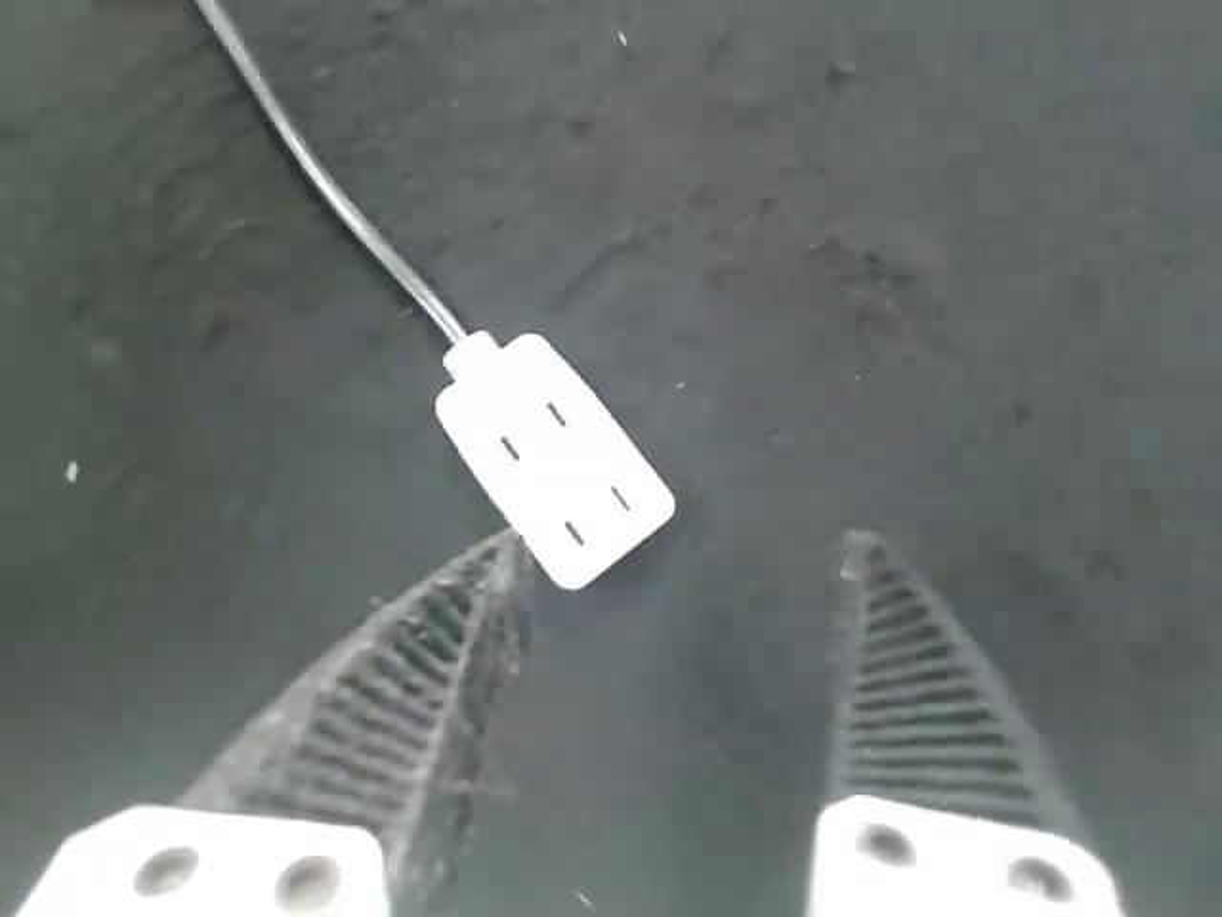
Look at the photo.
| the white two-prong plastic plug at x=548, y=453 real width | 0.03 m. |
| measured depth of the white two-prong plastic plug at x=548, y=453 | 0.19 m. |
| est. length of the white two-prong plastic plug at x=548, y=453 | 0.06 m. |
